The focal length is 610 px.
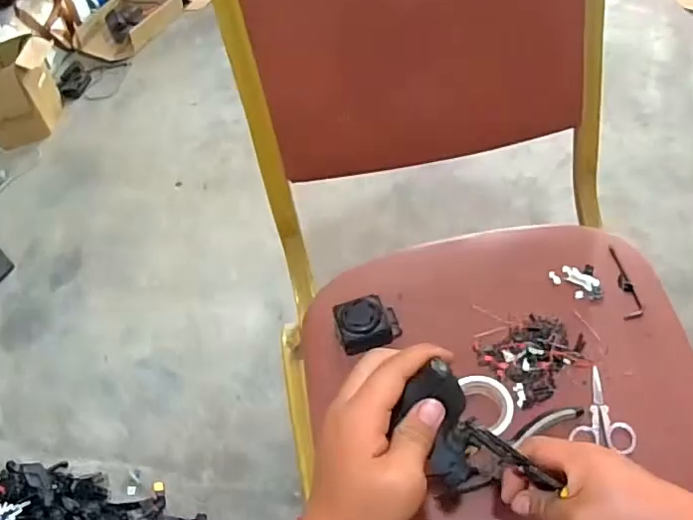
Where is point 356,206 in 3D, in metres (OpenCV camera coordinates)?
(0.021, -0.111, 1.278)

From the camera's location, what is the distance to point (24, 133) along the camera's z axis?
5.311ft

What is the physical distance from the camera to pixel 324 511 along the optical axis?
0.343m

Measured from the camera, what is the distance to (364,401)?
0.350 metres

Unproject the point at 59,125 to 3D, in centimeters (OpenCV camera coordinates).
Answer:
(-87.5, -40.4, 167.2)

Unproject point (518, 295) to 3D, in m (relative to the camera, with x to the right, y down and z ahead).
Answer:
(0.175, 0.036, 0.607)

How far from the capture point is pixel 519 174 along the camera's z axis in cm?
133.0

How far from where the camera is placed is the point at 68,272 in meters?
1.309

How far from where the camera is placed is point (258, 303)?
120.3cm

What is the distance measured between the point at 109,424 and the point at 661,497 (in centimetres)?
101.1

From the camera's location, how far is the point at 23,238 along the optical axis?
140.9cm

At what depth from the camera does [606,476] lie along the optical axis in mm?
341

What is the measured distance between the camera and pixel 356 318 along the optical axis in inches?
23.12
